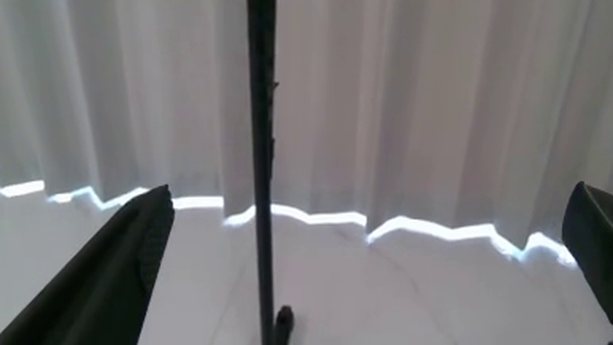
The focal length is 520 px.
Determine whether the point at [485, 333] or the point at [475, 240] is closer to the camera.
point at [485, 333]

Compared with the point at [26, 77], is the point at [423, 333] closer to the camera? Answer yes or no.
yes

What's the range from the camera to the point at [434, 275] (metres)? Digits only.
1.31

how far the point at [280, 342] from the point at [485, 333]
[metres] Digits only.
0.47

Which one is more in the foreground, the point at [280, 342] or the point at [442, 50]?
point at [280, 342]

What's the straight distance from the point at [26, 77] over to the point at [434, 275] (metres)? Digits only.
1.20

